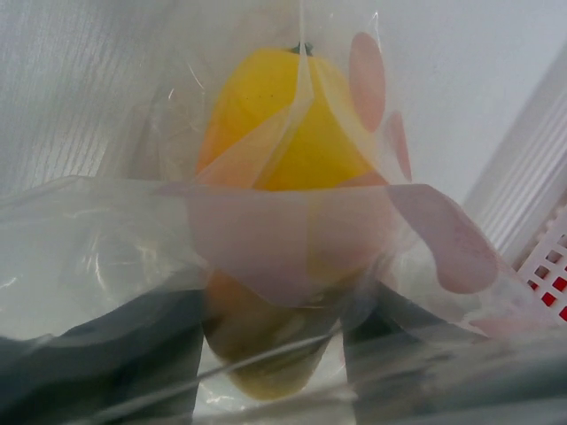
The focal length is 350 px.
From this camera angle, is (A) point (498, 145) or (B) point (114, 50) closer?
(B) point (114, 50)

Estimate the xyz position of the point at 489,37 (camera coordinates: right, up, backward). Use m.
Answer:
(0.089, 0.077, -0.148)

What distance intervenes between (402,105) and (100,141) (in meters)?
0.120

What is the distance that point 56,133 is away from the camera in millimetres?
112

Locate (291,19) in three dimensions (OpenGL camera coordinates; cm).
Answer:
(0.3, 6.8, -12.0)

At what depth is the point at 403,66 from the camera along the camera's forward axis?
0.462 ft

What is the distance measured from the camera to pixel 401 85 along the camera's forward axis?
5.68 inches

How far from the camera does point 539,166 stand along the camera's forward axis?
0.193 metres

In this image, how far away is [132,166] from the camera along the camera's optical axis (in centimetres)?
12.4

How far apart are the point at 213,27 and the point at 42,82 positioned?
5.6 centimetres

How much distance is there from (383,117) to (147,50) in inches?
3.74

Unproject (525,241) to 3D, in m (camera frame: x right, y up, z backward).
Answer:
(0.153, -0.016, -0.217)

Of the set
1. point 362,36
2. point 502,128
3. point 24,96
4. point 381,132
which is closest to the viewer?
point 24,96

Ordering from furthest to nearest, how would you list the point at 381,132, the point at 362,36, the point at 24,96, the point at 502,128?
1. the point at 502,128
2. the point at 381,132
3. the point at 362,36
4. the point at 24,96

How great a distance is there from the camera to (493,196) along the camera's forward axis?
0.191 metres

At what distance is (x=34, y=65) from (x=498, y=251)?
24.4cm

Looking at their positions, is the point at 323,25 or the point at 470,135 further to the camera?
the point at 470,135

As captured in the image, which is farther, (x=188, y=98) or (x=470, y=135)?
(x=470, y=135)

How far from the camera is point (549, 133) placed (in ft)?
0.604

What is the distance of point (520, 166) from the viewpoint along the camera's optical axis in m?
0.188

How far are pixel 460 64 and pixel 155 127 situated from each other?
0.424 feet

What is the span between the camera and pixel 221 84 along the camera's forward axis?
0.400 ft

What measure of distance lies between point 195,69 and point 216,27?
0.050 ft
